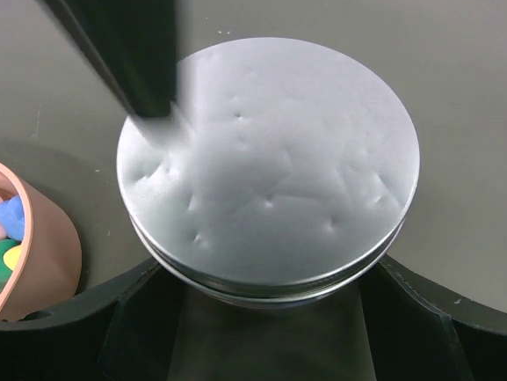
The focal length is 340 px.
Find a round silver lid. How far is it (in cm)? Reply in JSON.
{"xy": [285, 183], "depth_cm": 8.6}
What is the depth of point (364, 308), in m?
0.14
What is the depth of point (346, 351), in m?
0.14
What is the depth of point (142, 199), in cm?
8.5
